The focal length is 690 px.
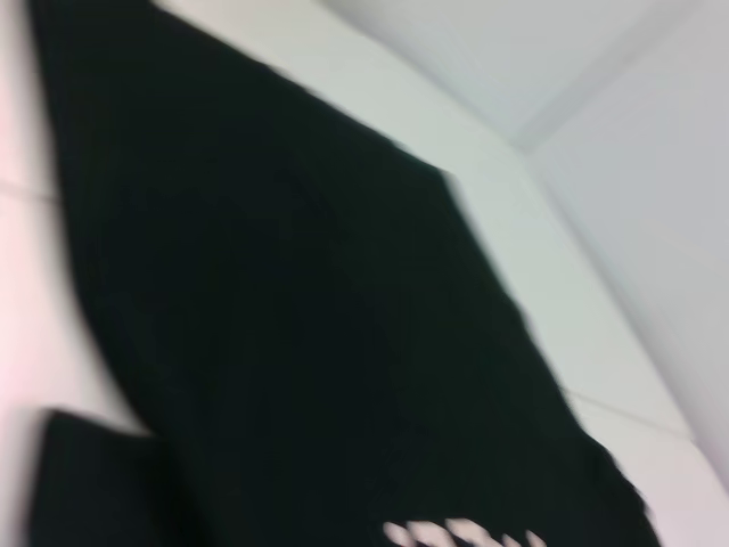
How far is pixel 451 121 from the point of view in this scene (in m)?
0.939

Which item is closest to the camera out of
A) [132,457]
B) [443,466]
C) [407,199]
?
[132,457]

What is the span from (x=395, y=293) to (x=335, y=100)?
24.2cm

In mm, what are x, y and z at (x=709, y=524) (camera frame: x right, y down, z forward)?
(381, 268, 757)

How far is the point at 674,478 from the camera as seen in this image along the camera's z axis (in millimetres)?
760

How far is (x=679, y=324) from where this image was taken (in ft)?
3.256

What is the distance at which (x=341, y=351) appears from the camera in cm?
43.3

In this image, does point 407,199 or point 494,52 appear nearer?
point 407,199

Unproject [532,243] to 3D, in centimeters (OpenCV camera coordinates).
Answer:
(22.1, -4.3, 87.5)

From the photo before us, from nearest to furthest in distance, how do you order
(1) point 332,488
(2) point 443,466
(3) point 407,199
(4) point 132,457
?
1. (4) point 132,457
2. (1) point 332,488
3. (2) point 443,466
4. (3) point 407,199

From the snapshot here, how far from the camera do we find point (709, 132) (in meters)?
1.004

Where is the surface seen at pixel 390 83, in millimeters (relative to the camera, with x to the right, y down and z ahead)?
(40, -234, 839)

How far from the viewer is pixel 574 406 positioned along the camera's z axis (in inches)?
26.32

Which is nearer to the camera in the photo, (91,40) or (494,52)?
(91,40)

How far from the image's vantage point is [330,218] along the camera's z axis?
526mm

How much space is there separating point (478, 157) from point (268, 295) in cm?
59.2

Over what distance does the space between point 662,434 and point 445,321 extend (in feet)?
1.322

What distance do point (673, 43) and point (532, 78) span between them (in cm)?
21.4

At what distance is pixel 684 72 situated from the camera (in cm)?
103.7

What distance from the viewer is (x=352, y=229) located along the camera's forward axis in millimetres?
539

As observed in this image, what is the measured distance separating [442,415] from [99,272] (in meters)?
0.253

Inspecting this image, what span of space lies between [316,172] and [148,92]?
0.151 m

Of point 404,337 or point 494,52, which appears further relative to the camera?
point 494,52
